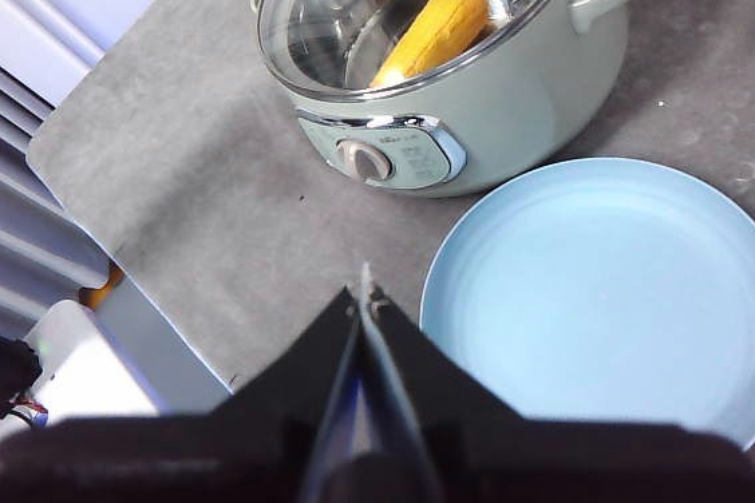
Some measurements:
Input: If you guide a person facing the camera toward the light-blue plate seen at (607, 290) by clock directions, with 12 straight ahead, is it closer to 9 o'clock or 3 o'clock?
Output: 9 o'clock
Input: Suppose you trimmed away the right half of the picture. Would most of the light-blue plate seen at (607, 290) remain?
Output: no
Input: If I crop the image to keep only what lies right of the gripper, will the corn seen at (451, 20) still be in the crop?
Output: yes
